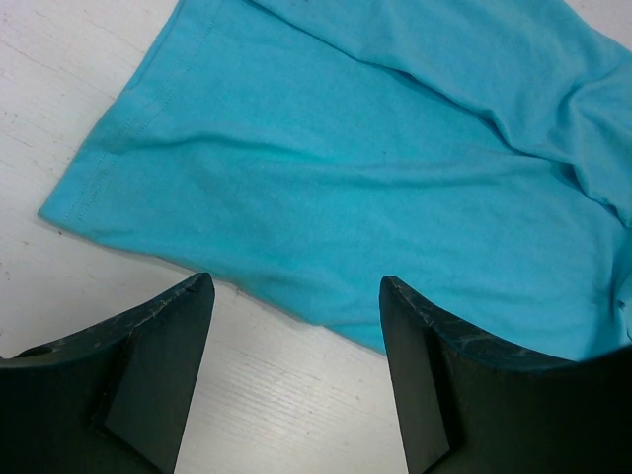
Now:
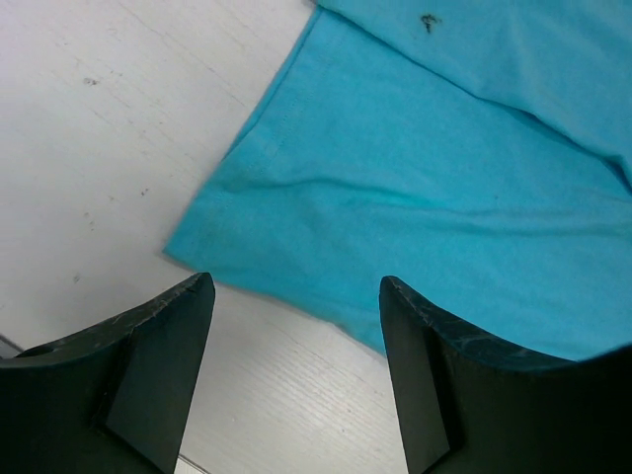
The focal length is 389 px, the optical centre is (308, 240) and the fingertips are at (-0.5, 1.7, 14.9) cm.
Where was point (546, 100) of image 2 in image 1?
[422, 62]
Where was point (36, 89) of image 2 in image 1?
out of view
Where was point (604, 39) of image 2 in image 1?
[464, 8]
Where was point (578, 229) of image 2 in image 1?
[462, 178]
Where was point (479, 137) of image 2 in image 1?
[363, 97]
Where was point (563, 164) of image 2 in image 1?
[442, 120]
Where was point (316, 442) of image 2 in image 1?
[283, 451]
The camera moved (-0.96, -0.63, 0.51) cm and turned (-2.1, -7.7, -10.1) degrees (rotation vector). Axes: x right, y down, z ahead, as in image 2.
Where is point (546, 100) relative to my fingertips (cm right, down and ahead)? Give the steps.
In image 1: (422, 62)
Lens distortion: too large to triangulate
Depth by eye: about 23.4 cm
Right of the camera: about 14.5 cm
Down from the camera: about -8.6 cm
Offset = (right, down, depth) - fingertips = (14.5, -8.6, 23.4) - (-0.5, 1.7, 14.9) = (15.0, -10.3, 8.5) cm
Between the fingers? no
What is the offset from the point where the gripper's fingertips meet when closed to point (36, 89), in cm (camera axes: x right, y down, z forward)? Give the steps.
In image 1: out of view, so can't triangulate
Depth by eye: about 20.0 cm
Right of the camera: about -14.2 cm
Down from the camera: about -7.9 cm
Offset = (right, down, depth) - fingertips = (-14.2, -7.9, 20.0) - (-0.5, 1.7, 14.9) = (-13.7, -9.6, 5.1) cm
Between the fingers? no
